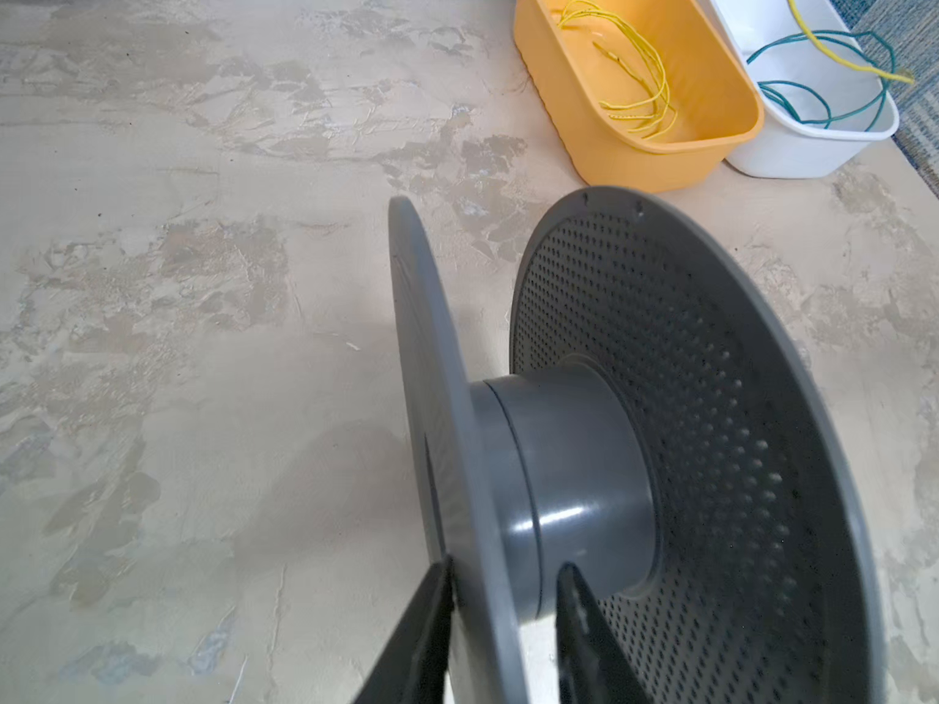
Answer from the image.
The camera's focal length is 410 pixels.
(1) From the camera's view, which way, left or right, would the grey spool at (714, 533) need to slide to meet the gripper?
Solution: left
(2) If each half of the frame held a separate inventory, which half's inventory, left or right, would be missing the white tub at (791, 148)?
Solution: left
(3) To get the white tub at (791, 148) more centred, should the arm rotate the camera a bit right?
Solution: yes
